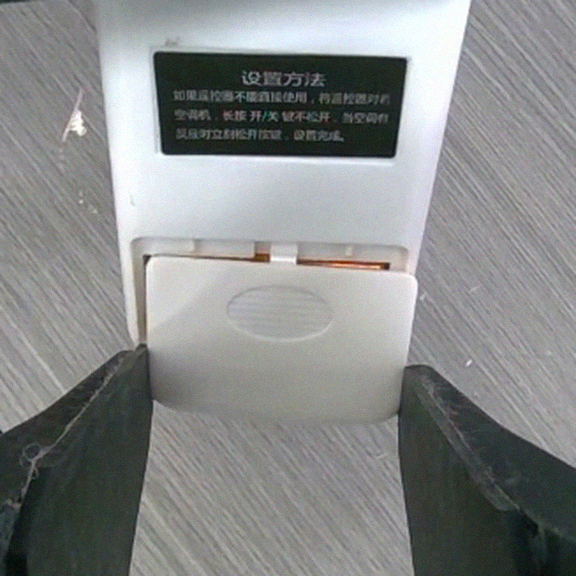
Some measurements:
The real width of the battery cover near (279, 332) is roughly 4.8 cm.
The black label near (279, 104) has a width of 1.5 cm.
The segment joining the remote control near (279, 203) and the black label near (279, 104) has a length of 1.7 cm.
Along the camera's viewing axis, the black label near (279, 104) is 11.2 cm out.
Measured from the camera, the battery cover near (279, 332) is 13.7 cm away.
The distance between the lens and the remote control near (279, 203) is 12.3 cm.
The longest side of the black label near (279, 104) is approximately 3.6 cm.
